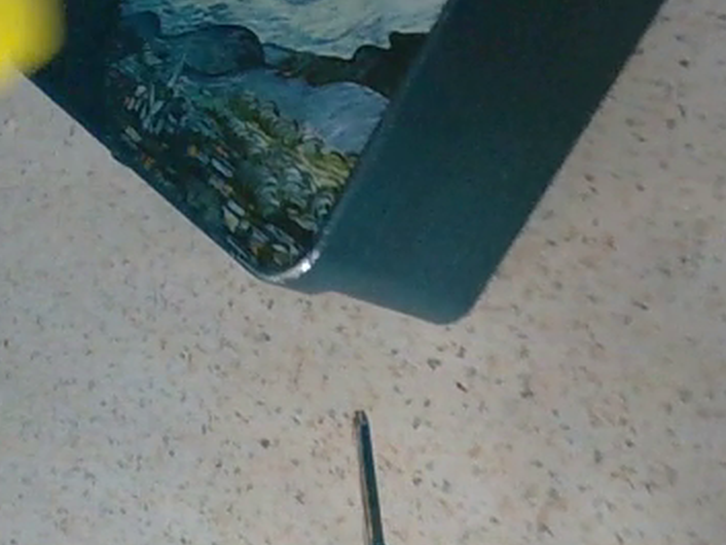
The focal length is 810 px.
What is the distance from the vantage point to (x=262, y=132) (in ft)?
0.637

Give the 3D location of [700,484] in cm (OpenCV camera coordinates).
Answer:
(8.1, 5.1, 18.7)

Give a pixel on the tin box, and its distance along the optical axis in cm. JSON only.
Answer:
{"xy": [309, 7], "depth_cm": 19.3}

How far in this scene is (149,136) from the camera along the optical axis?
221 mm

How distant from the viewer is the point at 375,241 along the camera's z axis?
187 millimetres

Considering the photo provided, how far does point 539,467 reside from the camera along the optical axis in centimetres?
21.2

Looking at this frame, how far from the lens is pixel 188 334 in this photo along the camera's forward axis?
30.8 centimetres

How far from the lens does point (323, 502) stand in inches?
9.96

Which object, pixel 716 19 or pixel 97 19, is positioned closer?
pixel 716 19

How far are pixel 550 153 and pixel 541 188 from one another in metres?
0.011

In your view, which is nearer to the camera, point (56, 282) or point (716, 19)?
point (716, 19)

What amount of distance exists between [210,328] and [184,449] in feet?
0.151

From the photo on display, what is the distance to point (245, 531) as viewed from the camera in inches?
10.62

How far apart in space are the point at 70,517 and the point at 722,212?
0.896ft

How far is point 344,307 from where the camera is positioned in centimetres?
26.5

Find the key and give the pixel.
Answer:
(373, 506)

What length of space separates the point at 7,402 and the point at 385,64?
28.3 cm

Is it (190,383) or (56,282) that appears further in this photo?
(56,282)

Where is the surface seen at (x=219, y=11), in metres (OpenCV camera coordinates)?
(-0.037, -0.067, 0.213)
